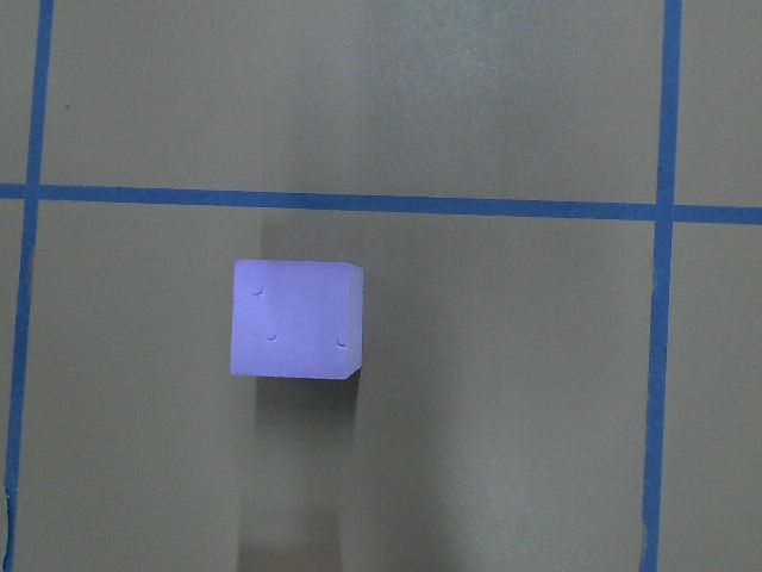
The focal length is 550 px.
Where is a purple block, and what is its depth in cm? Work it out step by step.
Location: (298, 310)
Edge pixels: (295, 377), (299, 261)
Size in pixels = sqrt((299 - 295)**2 + (377 - 261)**2) = 116 px
Real size ~ 6.0 cm
Depth = focal length * real size / size in pixels = 550 * 6.0 / 116 = 28.4 cm
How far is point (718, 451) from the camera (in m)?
0.319
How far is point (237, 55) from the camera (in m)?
0.354
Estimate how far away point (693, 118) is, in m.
0.325
